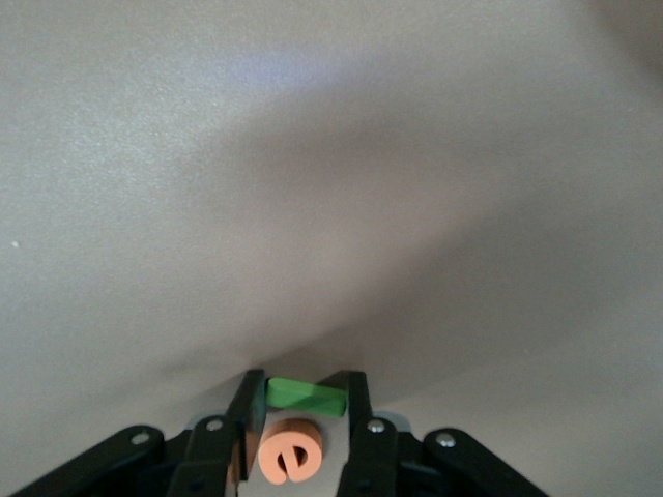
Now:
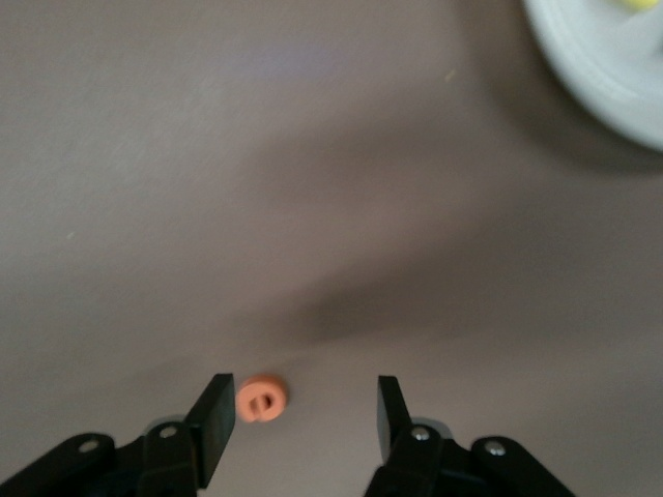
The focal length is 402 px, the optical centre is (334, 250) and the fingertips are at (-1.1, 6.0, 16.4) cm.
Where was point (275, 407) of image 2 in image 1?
[309, 463]
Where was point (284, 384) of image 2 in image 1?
[319, 433]
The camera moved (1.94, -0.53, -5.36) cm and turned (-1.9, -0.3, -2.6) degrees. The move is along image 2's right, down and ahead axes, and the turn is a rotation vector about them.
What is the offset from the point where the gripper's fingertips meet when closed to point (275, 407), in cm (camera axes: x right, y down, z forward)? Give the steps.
Match in image 1: (309, 463)
Lens distortion: small
Corrected for the turn = (309, 463) rotated by (1.9, 0.3, 2.6) degrees = (302, 445)
Parallax in y = 445 - 407 = 38 px
Pixels from centre = 445 - 250 = 195 px
Depth = (focal length * move down - pixels from centre * move ahead) / parallax = (402 * (-0.53) - 195 * (-5.36)) / 38 = (-213.06 - (-1045.2)) / 38 = 832.14 / 38 = 21.9 cm
Right of the camera = (x - centre x) * depth / focal length = (275 - 334) * 21.9 / 402 = -3.2 cm
Down from the camera = (y - centre y) * depth / focal length = (407 - 250) * 21.9 / 402 = 8.6 cm
From the fingertips = (right, down, depth) - fingertips = (-3.2, 8.6, 21.9) - (-1.1, 6.0, 16.4) = (-2.1, 2.6, 5.5) cm
If I closed now, would that point be between the fingertips? no
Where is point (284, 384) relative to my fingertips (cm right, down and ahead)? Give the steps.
Match in image 1: (319, 433)
Lens distortion: small
Corrected for the turn = (319, 433) rotated by (1.9, 0.3, 2.6) degrees = (313, 416)
Parallax in y = 416 - 384 = 32 px
Pixels from centre = 416 - 250 = 166 px
Depth = (focal length * move down - pixels from centre * move ahead) / parallax = (402 * (-0.53) - 166 * (-5.36)) / 32 = (-213.06 - (-889.76)) / 32 = 676.7 / 32 = 21.1 cm
Right of the camera = (x - centre x) * depth / focal length = (284 - 334) * 21.1 / 402 = -2.6 cm
Down from the camera = (y - centre y) * depth / focal length = (384 - 250) * 21.1 / 402 = 7.0 cm
From the fingertips = (right, down, depth) - fingertips = (-2.6, 7.0, 21.1) - (-1.1, 6.0, 16.4) = (-1.5, 1.0, 4.7) cm
If I closed now, would that point be between the fingertips? no
